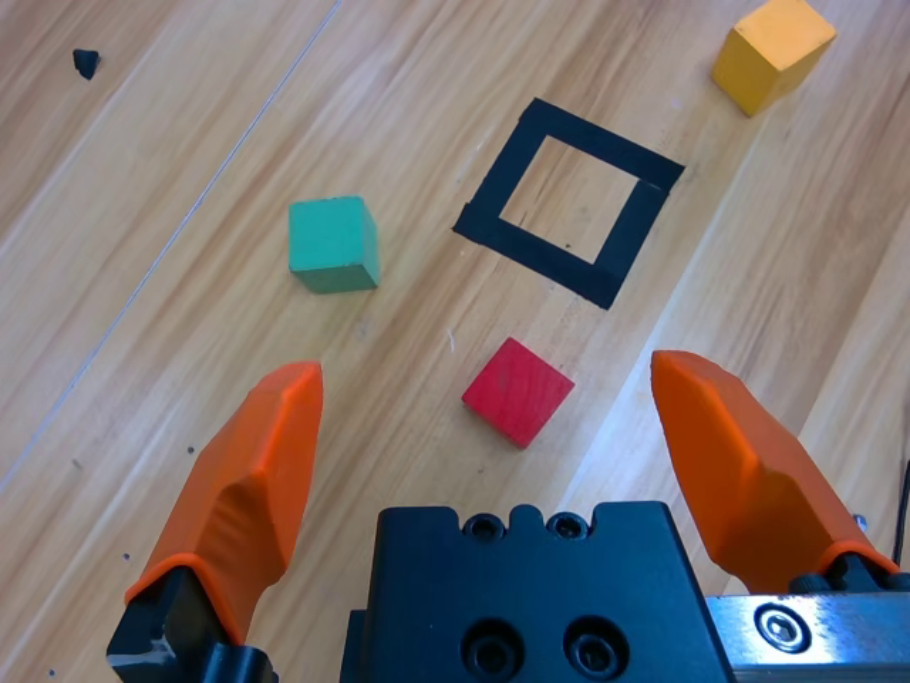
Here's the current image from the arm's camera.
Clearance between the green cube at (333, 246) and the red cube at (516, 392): 8.3 cm
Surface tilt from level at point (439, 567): 47 degrees
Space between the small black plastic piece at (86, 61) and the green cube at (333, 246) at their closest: 21.2 cm
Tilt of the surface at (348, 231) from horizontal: 1 degree
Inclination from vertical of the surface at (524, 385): 89 degrees
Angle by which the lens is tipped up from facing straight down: 14 degrees
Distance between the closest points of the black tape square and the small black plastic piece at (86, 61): 28.2 cm
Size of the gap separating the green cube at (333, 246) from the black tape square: 4.5 cm
